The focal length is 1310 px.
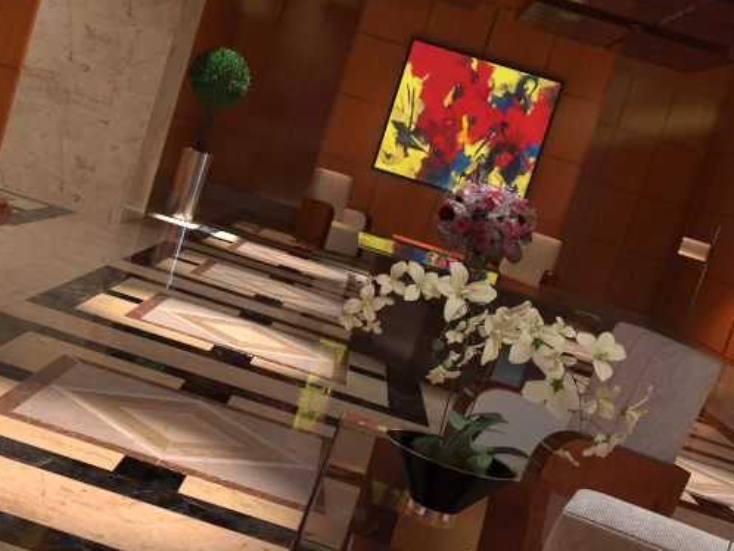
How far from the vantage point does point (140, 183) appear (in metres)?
12.8

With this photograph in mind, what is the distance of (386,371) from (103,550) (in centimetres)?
486

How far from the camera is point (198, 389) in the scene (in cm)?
613

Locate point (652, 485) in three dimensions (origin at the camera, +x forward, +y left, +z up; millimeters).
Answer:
(4570, -970, -720)

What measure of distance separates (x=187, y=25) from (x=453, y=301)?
10.2 metres

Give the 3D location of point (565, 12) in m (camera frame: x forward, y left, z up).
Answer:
(13.93, -2.04, 2.73)

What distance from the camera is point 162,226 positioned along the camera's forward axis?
13180 mm

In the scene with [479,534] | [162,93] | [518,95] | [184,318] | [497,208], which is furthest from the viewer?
[518,95]

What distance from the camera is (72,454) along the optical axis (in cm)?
446

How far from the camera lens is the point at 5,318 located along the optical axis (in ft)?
20.7

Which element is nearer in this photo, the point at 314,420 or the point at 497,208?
the point at 314,420

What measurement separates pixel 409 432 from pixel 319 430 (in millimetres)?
2761

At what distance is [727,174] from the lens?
17582 millimetres

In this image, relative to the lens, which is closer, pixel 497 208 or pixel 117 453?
pixel 117 453

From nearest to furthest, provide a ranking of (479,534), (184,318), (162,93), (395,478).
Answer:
(479,534), (395,478), (184,318), (162,93)

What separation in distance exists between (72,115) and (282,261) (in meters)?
2.64

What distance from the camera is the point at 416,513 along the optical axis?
320 cm

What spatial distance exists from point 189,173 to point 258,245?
1.11 metres

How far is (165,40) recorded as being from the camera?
12.1m

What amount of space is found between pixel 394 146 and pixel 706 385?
12.4m

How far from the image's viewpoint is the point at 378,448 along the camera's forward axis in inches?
149

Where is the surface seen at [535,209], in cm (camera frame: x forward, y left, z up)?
(1697, -213, 83)

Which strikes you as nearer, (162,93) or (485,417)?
(485,417)
